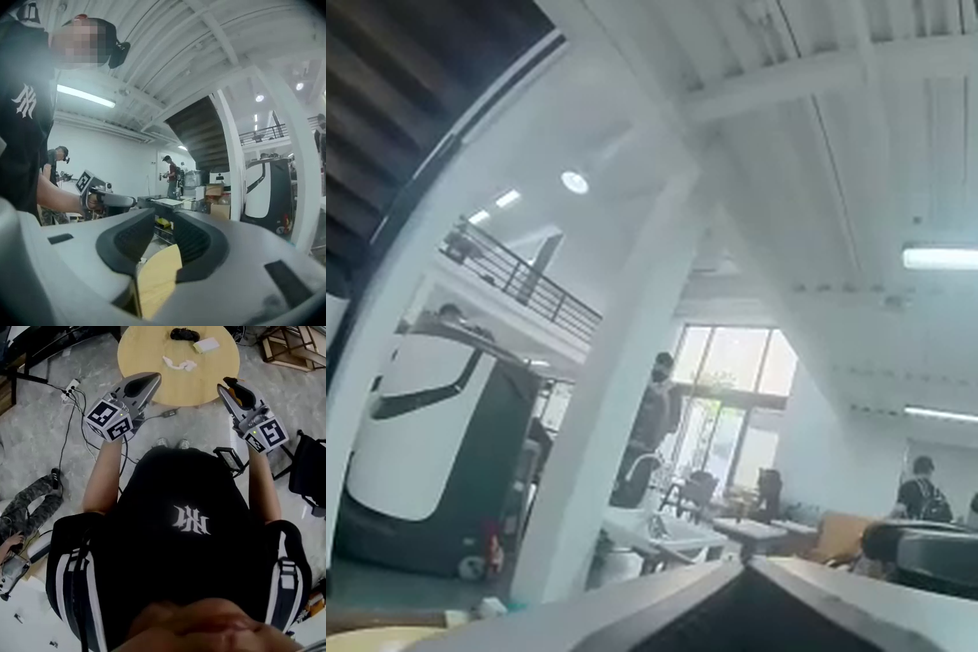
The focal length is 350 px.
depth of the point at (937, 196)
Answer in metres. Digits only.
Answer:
1.54
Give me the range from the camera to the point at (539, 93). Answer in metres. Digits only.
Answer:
1.40
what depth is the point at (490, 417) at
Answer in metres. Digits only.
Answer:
1.49
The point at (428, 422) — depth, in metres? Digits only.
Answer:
1.32
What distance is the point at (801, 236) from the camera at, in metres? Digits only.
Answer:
2.36
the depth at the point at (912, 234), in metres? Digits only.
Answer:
1.83
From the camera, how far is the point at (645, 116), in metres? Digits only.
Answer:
1.70
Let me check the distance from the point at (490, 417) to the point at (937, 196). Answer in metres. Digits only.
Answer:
2.54
